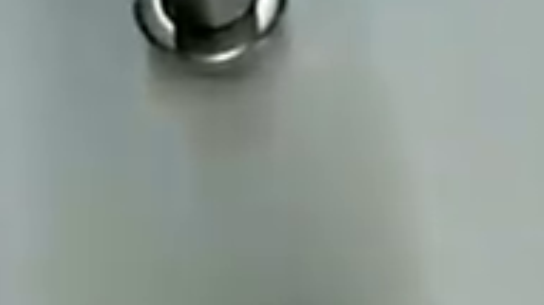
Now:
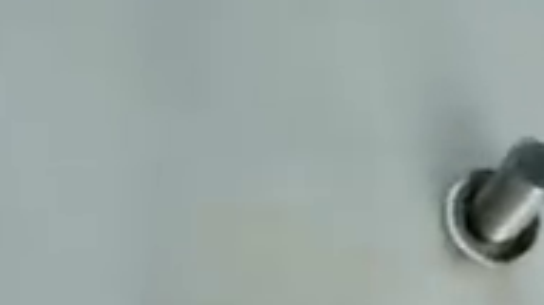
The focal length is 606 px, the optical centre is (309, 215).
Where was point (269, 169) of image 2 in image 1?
out of view
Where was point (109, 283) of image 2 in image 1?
out of view
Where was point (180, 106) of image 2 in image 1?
out of view
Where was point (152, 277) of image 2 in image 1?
out of view
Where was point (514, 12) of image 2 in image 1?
out of view
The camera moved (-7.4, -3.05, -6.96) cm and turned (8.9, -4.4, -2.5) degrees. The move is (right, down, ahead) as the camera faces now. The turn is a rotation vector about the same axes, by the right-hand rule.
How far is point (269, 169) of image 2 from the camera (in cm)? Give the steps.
Match in image 1: out of view, so can't triangulate
Estimated depth ≈ 23.7 cm
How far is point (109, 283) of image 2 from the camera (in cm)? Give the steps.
Match in image 1: out of view, so can't triangulate
Estimated depth ≈ 22.4 cm
